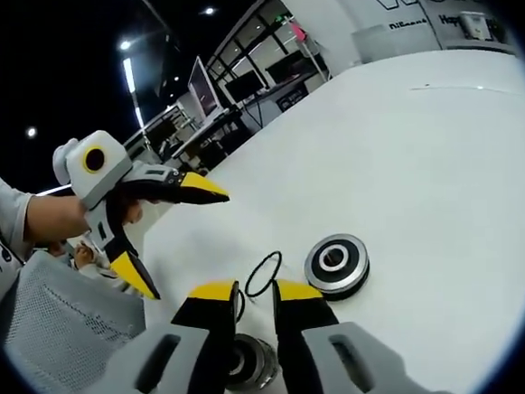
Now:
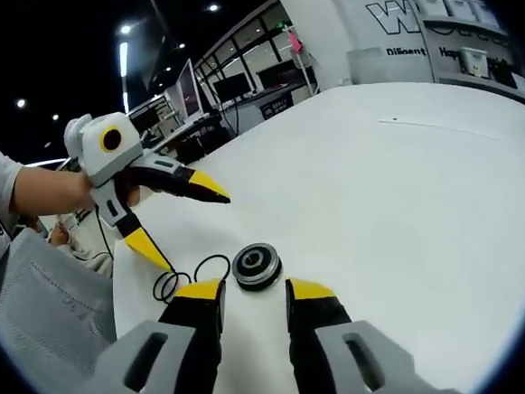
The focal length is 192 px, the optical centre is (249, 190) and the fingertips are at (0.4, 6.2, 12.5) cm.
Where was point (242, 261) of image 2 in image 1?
[319, 261]
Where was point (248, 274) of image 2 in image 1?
[330, 279]
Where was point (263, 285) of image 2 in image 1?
[352, 291]
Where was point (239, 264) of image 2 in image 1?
[314, 268]
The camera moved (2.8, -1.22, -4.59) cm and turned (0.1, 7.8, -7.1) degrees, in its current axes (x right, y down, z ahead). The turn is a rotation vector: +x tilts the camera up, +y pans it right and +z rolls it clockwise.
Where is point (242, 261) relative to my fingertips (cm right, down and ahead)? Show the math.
Same point in image 1: (319, 261)
Lens distortion: too large to triangulate
Depth: about 15.8 cm
Right of the camera: about -0.6 cm
Down from the camera: about 6.2 cm
From the fingertips = (right, down, depth) - fingertips = (-0.6, 6.2, 15.8) - (0.4, 6.2, 12.5) = (-1.0, 0.0, 3.3) cm
Is that point where the fingertips would close? no
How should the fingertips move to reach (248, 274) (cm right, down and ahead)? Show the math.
Same point in image 1: (330, 279)
Lens distortion: too large to triangulate
Depth: about 14.6 cm
Right of the camera: about -0.1 cm
Down from the camera: about 6.8 cm
From the fingertips = (right, down, depth) - fingertips = (-0.1, 6.8, 14.6) - (0.4, 6.2, 12.5) = (-0.5, 0.6, 2.1) cm
Is that point where the fingertips would close? no
